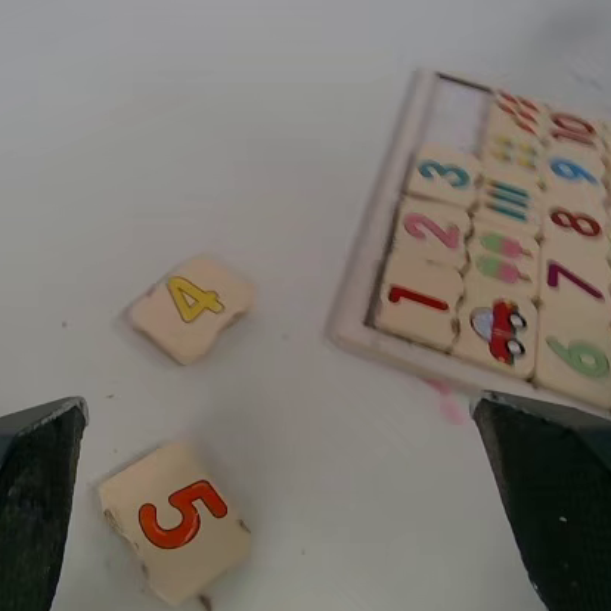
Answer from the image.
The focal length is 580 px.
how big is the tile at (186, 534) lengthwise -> About 0.036 m.
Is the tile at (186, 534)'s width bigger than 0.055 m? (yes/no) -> No.
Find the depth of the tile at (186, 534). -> About 0.141 m.
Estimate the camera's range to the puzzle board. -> About 0.216 m.
